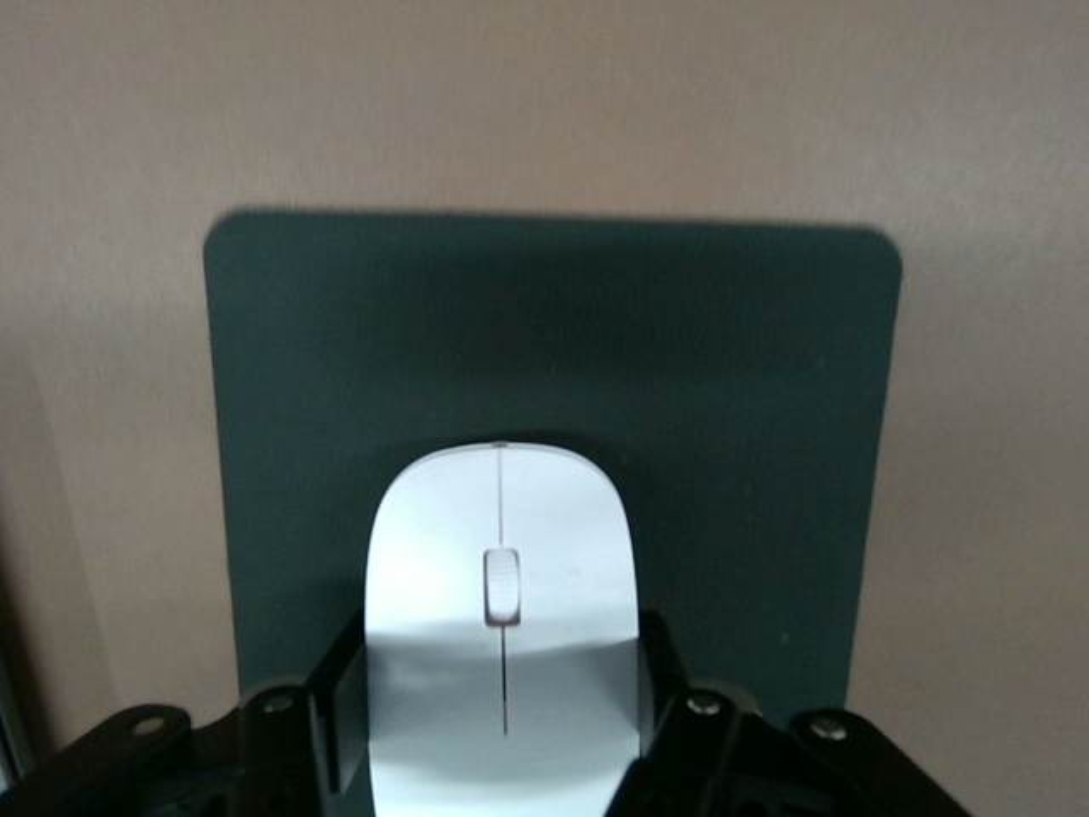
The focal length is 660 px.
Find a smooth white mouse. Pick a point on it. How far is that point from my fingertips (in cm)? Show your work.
Where the fingertips would meet: at (508, 665), depth ≈ 16.4 cm
Smooth white mouse: at (501, 605), depth ≈ 14.1 cm
Ahead = object depth - fingertip depth = 14.1 - 16.4 = -2.3 cm
Right of the fingertips ≈ 0.0 cm
Down from the fingertips ≈ -2.2 cm
Distance = √(ahead² + right² + down²) = √((-2.3)² + 0.0² + (-2.2)²) = 3.2 cm
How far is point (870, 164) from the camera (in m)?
0.158
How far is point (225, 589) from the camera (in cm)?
16.8
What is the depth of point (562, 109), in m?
0.151
